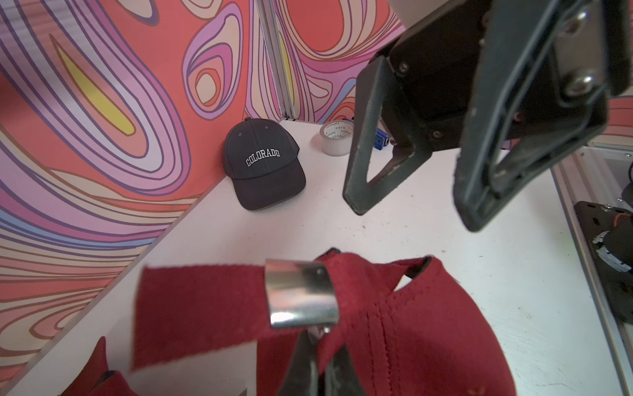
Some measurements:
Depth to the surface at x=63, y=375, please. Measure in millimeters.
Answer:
315
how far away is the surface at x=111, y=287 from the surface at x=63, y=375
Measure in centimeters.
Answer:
12.8
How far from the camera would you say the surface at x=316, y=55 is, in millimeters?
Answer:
655
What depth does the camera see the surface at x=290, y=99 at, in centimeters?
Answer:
79.4
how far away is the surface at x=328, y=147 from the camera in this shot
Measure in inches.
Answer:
22.9
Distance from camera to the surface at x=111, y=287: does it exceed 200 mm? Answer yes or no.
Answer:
Yes
